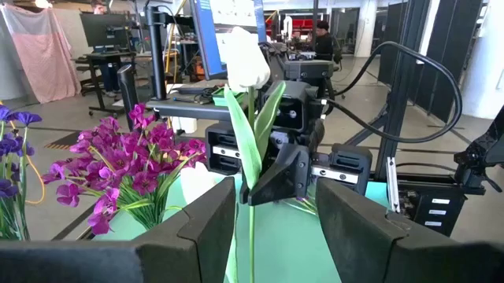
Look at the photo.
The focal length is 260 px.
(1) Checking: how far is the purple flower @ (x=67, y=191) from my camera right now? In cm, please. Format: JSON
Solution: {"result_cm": 31.0}
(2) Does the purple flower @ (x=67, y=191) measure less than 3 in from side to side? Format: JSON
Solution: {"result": true}
